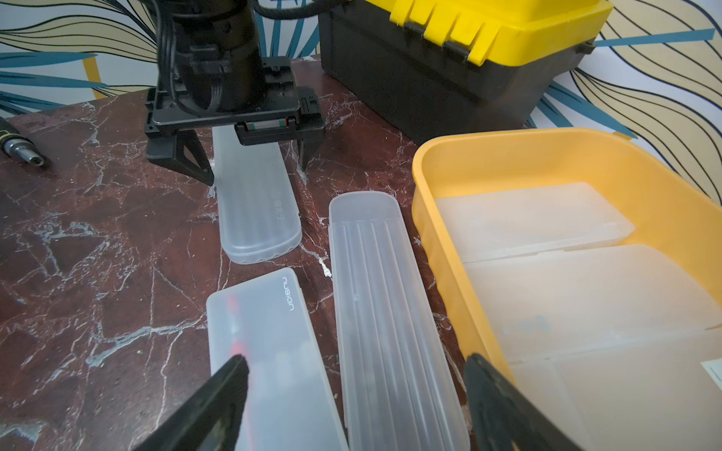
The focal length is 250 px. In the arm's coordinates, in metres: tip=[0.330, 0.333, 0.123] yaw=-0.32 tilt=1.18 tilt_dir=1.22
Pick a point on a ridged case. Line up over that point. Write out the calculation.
Ridged case: pixel (386, 313)
Where the gripper would land: (342, 404)
Offset right in the image ≈ 0.033 m
Offset up in the image ≈ 0.057 m
Image right, in the arm's axes = (cos(yaw), sin(yaw)) = (cos(-0.32), sin(-0.32)) = (0.949, -0.315)
Image up, in the arm's axes = (-sin(yaw), cos(yaw)) = (0.315, 0.949)
Move = offset right · image right + offset up · image up = 0.033 · (0.949, -0.315) + 0.057 · (0.315, 0.949) = (0.049, 0.044) m
Target = tip + move = (0.330, 0.333) + (0.049, 0.044) = (0.379, 0.377) m
Distance to move = √(0.049² + 0.044²) = 0.066 m
Lined up to begin with (within 0.02 m)? 0.066 ≥ 0.02, so no
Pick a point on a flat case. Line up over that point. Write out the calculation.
Flat case: pixel (270, 351)
Where the gripper would land: (342, 404)
Offset right in the image ≈ -0.052 m
Offset up in the image ≈ 0.027 m
Image right, in the arm's axes = (cos(yaw), sin(yaw)) = (cos(-0.32), sin(-0.32)) = (0.949, -0.315)
Image up, in the arm's axes = (-sin(yaw), cos(yaw)) = (0.315, 0.949)
Move = offset right · image right + offset up · image up = -0.052 · (0.949, -0.315) + 0.027 · (0.315, 0.949) = (-0.041, 0.042) m
Target = tip + move = (0.330, 0.333) + (-0.041, 0.042) = (0.289, 0.375) m
Distance to move = √((-0.041)² + 0.042²) = 0.059 m
Lined up to begin with (within 0.02 m)? 0.059 ≥ 0.02, so no
